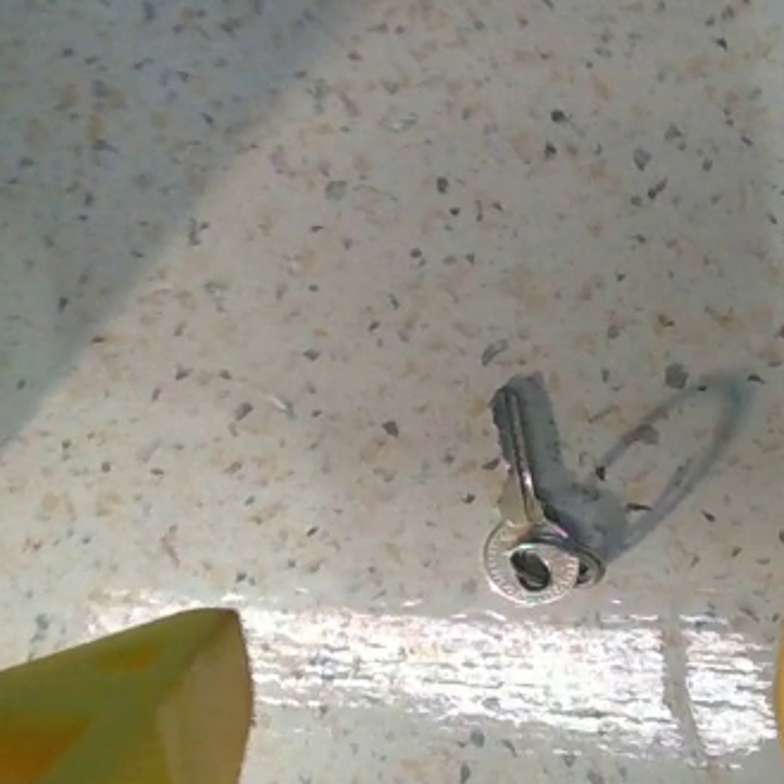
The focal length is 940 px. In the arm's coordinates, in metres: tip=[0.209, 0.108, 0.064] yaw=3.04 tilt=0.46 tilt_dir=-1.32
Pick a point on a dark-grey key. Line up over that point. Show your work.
Dark-grey key: pixel (544, 504)
Going straight down, the gripper lands at: (571, 518)
Error right in the image ≈ -0.004 m
Error up in the image ≈ 0.003 m
Image right, in the arm's axes = (cos(yaw), sin(yaw)) = (cos(3.04), sin(3.04)) = (-0.995, 0.101)
Image up, in the arm's axes = (-sin(yaw), cos(yaw)) = (-0.101, -0.995)
Move = error right * image right + error up * image up = -0.004 * (-0.995, 0.101) + 0.003 * (-0.101, -0.995) = (0.004, -0.003) m
New position = tip + move = (0.209, 0.108) + (0.004, -0.003) = (0.213, 0.105) m
Distance to move = sqrt(0.004^2 + (-0.003)^2) = 0.005 m
Lined up to begin with (within 0.02 m)? 0.005 < 0.02, so yes
